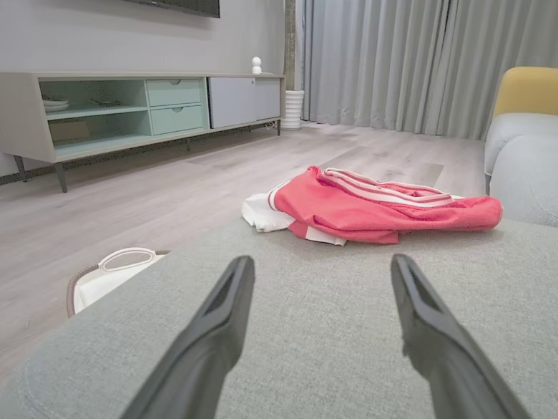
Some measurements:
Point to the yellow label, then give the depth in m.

I can't find the yellow label in this picture.

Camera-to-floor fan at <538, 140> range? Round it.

I don't see any floor fan in this image.

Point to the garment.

<373, 209>

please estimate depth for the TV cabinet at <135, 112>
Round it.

around 2.0 m

